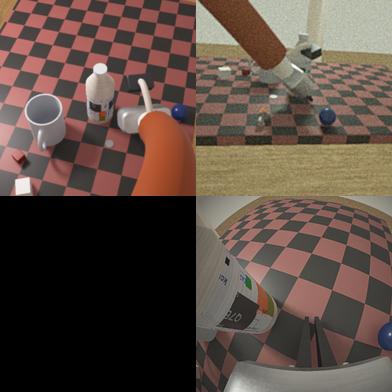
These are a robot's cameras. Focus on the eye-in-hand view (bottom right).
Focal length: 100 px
Depth reading at the bottle near (x=215, y=285)?
Answer:
44 mm.
Compare the depth of the spot at pixel (x=342, y=231) and the ball near (x=390, y=336); which is closer to the camera?
Answer:
The ball near (x=390, y=336).
How far from the camera would you say the spot at pixel (x=336, y=265) is?
Answer:
163 mm.
depth of the spot at pixel (x=325, y=217)
Answer:
232 mm.
Give me the depth of the spot at pixel (x=254, y=261).
Answer:
197 mm.
